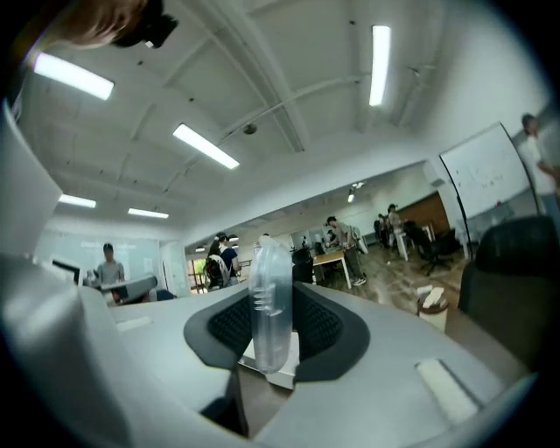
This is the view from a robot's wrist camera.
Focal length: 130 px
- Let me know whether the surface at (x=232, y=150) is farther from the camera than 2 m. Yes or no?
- Yes
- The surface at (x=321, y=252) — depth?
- 3.89 m
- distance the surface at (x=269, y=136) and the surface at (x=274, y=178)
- 1.01 m
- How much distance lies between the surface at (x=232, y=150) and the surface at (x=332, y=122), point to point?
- 2.28 m
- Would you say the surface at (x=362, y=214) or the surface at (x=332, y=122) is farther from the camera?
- The surface at (x=362, y=214)
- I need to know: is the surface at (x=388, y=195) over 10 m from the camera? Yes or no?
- No
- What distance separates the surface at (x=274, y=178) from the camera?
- 3.22 m
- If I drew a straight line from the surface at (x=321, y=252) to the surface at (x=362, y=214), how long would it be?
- 2.41 m
